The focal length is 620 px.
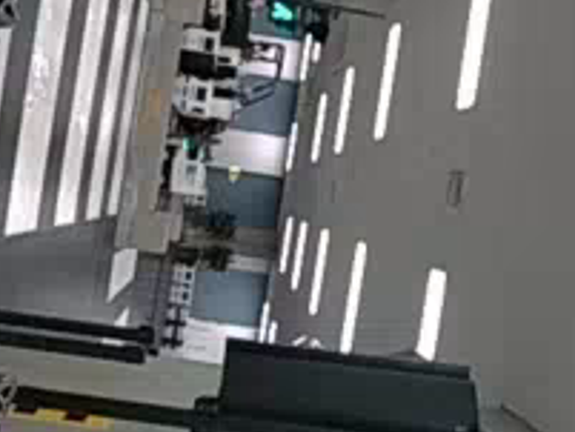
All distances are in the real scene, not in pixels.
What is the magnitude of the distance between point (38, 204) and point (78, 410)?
2294 mm

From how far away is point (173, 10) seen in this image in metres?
6.477

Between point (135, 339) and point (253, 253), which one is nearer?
point (135, 339)

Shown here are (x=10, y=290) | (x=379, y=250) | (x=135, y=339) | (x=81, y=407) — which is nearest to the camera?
(x=81, y=407)

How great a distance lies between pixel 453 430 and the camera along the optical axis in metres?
1.712

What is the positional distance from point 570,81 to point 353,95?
5177 millimetres

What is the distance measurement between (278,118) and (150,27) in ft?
18.777

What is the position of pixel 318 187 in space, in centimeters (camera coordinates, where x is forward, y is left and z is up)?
(958.2, -46.2, 44.5)

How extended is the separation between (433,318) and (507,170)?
1270 mm

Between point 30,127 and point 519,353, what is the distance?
110.24 inches

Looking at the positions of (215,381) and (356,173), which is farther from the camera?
(356,173)

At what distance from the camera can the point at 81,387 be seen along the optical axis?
7.934 feet

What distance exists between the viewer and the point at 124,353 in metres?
2.324

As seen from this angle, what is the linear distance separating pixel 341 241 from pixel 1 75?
5321 mm

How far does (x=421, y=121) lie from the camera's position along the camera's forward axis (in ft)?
17.799

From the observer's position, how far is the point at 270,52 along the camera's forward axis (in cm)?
1157.1

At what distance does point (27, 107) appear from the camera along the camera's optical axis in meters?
3.092

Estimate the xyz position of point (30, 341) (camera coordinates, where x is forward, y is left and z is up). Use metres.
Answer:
(2.284, 0.976, -0.478)

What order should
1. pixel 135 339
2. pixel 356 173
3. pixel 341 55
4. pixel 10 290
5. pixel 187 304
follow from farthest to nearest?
pixel 187 304, pixel 341 55, pixel 356 173, pixel 10 290, pixel 135 339

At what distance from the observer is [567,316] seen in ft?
9.444

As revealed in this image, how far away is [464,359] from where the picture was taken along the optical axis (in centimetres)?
385.9

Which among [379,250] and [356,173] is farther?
[356,173]

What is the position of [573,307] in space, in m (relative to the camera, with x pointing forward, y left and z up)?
(2.840, -1.258, -0.404)
